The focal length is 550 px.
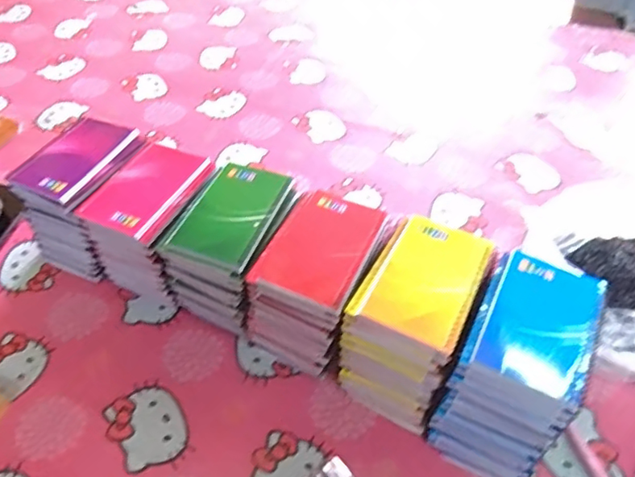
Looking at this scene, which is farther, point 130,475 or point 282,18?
point 282,18

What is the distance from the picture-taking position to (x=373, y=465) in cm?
52.8

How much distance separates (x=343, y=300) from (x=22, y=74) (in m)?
0.815

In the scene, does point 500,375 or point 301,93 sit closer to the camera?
point 500,375

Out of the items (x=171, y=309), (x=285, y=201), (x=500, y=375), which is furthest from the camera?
(x=171, y=309)

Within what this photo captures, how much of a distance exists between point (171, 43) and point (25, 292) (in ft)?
1.910

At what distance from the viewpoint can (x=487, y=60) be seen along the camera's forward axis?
1053 millimetres

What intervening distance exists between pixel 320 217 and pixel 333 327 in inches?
4.59

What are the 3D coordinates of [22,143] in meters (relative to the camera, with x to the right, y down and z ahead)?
(-0.457, -0.148, 0.842)

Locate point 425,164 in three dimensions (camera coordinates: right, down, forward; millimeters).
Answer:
(159, -108, 814)

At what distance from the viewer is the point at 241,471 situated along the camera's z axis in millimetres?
525

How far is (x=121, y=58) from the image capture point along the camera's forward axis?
3.258 ft

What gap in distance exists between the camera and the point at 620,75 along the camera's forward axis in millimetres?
973

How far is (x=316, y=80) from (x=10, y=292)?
0.582m

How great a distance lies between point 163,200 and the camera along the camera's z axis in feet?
1.905

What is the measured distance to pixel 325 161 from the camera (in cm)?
82.2

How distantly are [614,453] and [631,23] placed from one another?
5.005 feet

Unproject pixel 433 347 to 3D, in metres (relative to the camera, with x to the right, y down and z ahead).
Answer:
(0.094, 0.089, 0.458)

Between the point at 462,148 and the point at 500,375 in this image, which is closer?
the point at 500,375

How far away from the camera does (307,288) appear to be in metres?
0.507

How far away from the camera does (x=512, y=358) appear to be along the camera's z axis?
0.447 meters

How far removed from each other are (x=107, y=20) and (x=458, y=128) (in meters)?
0.732

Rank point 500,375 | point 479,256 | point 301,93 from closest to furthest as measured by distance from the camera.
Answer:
1. point 500,375
2. point 479,256
3. point 301,93
